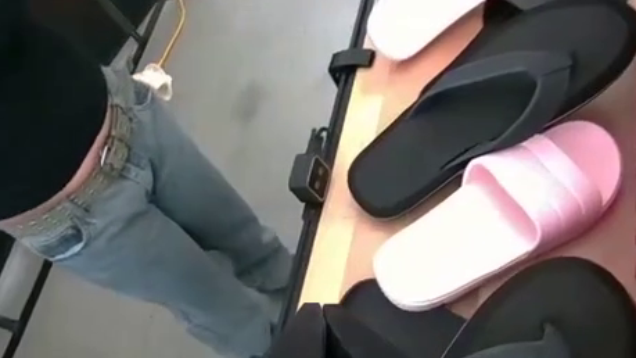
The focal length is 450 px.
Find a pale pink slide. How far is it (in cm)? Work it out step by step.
Location: (534, 194)
Edges: (375, 274), (619, 150)
Size in pixels = √((619 - 375)² + (274 - 150)²) = 274 px
True size ≈ 24.2 cm
Distance = focal length · true size / size in pixels = 450 · 24.2 / 274 = 39.7 cm
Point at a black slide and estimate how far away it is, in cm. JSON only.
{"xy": [549, 53], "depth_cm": 38.6}
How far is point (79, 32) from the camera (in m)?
2.24
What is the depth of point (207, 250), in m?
1.04
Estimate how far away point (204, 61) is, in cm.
214.7
